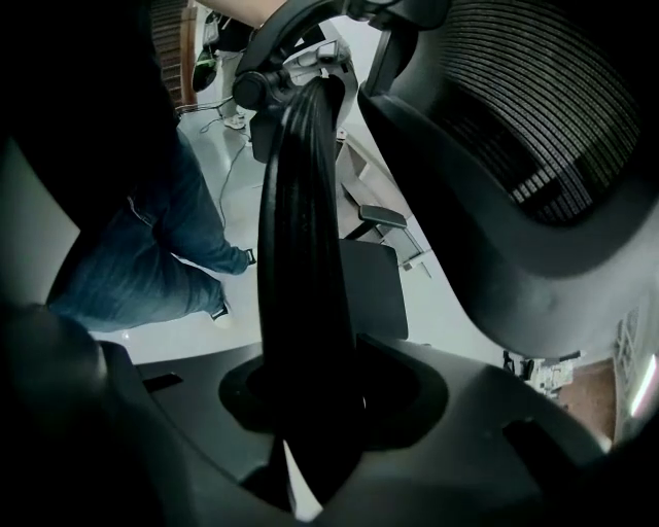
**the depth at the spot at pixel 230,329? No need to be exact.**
About 81 centimetres from the camera.

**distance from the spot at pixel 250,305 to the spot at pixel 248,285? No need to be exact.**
I'd say 13 centimetres.

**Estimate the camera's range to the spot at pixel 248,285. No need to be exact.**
About 96 centimetres.

